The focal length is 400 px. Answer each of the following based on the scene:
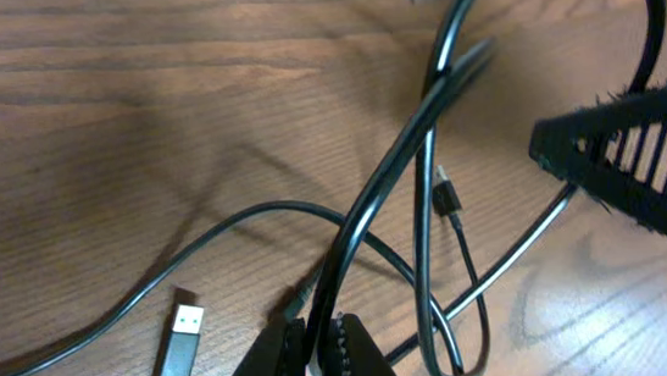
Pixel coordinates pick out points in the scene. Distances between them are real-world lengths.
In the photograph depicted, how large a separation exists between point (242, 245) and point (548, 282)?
232 millimetres

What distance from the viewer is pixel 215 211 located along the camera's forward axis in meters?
0.204

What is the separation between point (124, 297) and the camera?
0.177 m

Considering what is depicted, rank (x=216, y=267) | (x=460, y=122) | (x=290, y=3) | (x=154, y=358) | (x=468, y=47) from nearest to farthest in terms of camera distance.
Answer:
1. (x=154, y=358)
2. (x=216, y=267)
3. (x=290, y=3)
4. (x=460, y=122)
5. (x=468, y=47)

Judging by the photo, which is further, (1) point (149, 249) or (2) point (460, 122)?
(2) point (460, 122)

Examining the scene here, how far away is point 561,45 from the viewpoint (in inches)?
14.81

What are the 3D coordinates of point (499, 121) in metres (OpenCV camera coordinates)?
(0.129, -0.052, 0.316)

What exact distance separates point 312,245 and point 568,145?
0.436ft

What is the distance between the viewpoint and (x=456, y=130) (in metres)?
0.294

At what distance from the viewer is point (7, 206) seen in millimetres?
165

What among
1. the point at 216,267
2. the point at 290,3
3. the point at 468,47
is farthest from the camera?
the point at 468,47

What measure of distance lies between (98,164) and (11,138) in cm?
3.7

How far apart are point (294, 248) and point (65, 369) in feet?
0.387

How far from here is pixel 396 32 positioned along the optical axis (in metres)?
0.289

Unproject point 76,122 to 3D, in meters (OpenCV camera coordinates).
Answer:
(-0.124, -0.031, 0.184)

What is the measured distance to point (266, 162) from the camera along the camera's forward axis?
223 mm

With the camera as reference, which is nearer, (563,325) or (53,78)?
(53,78)

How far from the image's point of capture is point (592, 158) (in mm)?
143

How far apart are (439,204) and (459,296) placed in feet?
0.199

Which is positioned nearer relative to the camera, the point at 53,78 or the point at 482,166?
the point at 53,78

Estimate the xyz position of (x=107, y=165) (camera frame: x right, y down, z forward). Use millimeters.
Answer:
(-109, -11, 186)

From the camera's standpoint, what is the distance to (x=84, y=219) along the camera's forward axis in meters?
0.177
